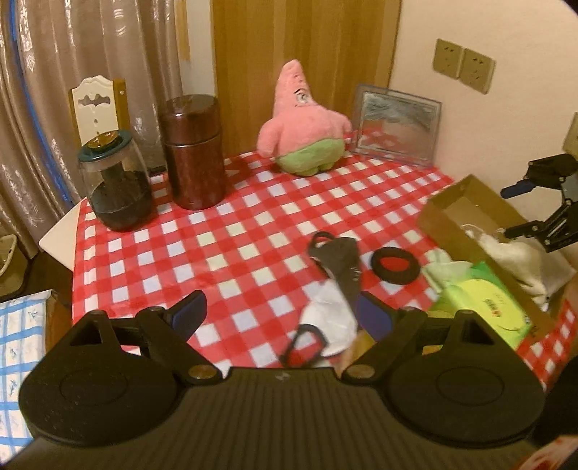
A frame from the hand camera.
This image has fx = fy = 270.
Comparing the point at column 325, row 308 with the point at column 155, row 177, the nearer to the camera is the point at column 325, row 308.
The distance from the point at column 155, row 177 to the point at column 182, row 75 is 695 mm.
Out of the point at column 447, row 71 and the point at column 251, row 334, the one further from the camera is the point at column 447, row 71.
